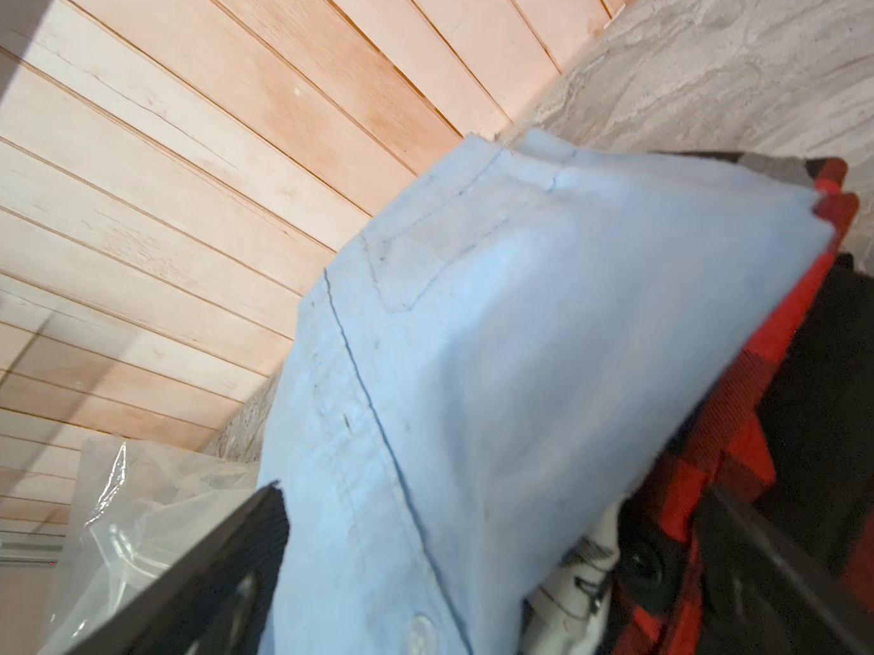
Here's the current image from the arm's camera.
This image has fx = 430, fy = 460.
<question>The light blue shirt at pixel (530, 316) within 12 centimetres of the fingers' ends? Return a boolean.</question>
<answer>true</answer>
